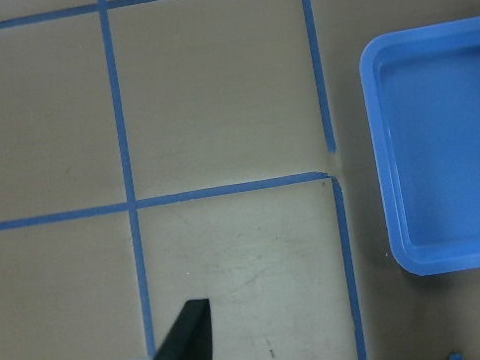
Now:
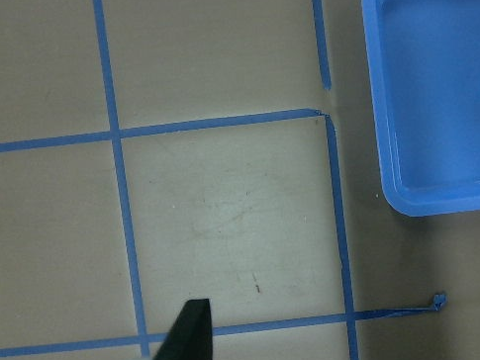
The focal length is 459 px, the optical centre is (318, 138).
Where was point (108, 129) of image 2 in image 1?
[125, 200]
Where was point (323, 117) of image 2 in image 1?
[329, 179]
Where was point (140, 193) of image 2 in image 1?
[155, 261]
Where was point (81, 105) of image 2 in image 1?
[99, 178]
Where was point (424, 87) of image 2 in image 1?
[425, 146]
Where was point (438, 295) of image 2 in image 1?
[454, 355]
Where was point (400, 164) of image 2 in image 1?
[407, 222]
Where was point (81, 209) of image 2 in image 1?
[100, 279]
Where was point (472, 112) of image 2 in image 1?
[474, 167]
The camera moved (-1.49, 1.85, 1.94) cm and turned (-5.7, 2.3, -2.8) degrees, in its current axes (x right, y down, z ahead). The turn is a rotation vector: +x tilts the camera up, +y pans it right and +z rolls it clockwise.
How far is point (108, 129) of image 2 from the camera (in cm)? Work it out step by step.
Match in image 1: (125, 200)
Lens distortion: small
Without the rotation = (125, 200) rotated by (5.7, -2.3, 2.8) degrees = (103, 145)
Parallax in y = 145 − 129 = 16 px
Pixels from centre = 145 − 138 = 7 px
Depth = (focal length × move down − pixels from centre × move ahead) ÷ parallax = (459 × 1.85 − 7 × 1.94) ÷ 16 = (849.15 − 13.58) ÷ 16 = 835.57 ÷ 16 = 52.2 cm
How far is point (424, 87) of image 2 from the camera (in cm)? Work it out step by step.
Match in image 1: (425, 146)
Lens distortion: small
Without the rotation = (425, 146) rotated by (5.7, -2.3, 2.8) degrees = (407, 105)
Parallax in y = 105 − 87 = 18 px
Pixels from centre = 105 − 138 = -33 px
Depth = (focal length × move down − pixels from centre × move ahead) ÷ parallax = (459 × 1.85 − (-33) × 1.94) ÷ 18 = (849.15 − (-64.02)) ÷ 18 = 913.17 ÷ 18 = 50.7 cm
